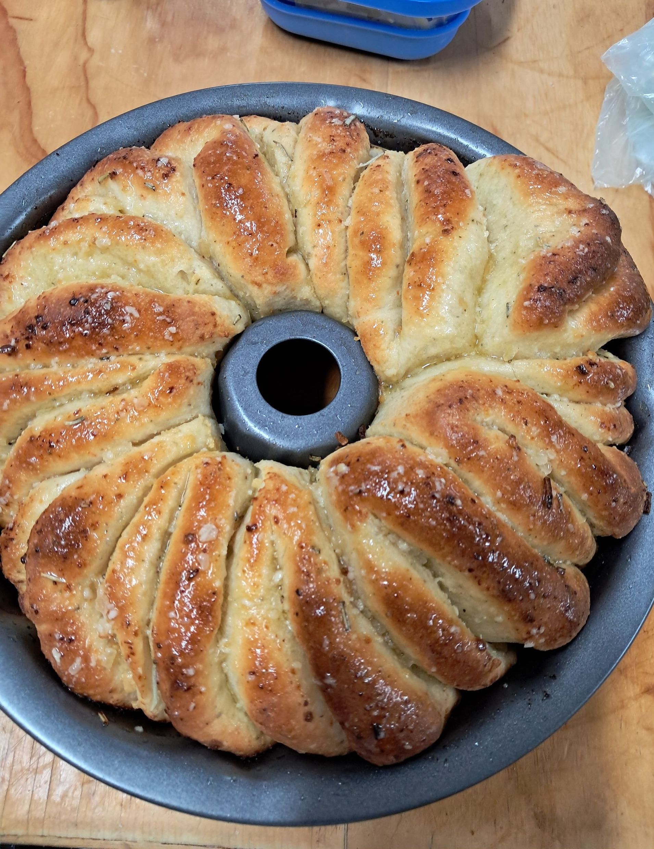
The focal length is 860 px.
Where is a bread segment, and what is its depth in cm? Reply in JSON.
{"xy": [202, 609], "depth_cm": 27.5}
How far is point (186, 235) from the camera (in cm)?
33.4
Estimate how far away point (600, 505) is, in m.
0.303
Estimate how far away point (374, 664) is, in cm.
27.5
